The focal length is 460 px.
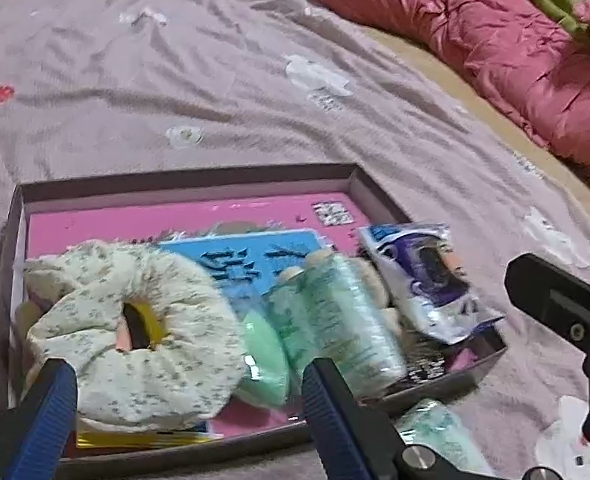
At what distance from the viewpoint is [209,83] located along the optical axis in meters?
0.53

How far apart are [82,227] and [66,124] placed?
151mm

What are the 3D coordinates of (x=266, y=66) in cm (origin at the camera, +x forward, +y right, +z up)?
(59.8, -3.1, 23.7)

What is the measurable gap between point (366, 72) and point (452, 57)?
1.202 ft

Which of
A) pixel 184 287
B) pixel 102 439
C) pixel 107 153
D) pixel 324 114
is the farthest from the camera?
pixel 324 114

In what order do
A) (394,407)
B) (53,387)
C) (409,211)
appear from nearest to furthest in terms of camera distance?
(53,387), (394,407), (409,211)

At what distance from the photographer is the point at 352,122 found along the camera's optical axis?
52.1 cm

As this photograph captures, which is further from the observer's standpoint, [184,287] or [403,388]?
[403,388]

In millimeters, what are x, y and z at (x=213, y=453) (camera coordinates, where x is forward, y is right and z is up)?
(193, -34, -99)

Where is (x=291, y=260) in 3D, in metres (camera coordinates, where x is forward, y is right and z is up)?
(0.340, -0.003, -0.015)

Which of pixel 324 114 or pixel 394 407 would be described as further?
pixel 324 114

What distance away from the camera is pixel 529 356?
0.34 meters

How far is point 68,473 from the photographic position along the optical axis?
0.17 m

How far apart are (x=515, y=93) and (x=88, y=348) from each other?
34.49 inches

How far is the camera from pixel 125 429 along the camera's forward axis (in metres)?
0.17

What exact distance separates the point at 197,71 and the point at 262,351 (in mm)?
431

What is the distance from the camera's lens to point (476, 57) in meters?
0.85

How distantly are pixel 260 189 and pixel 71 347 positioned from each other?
255 millimetres

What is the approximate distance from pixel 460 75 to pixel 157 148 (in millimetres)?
741

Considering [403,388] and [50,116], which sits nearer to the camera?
[403,388]

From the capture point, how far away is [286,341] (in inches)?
9.61

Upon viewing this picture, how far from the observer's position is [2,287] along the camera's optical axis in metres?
0.23

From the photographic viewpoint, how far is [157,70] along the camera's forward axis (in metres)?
0.52
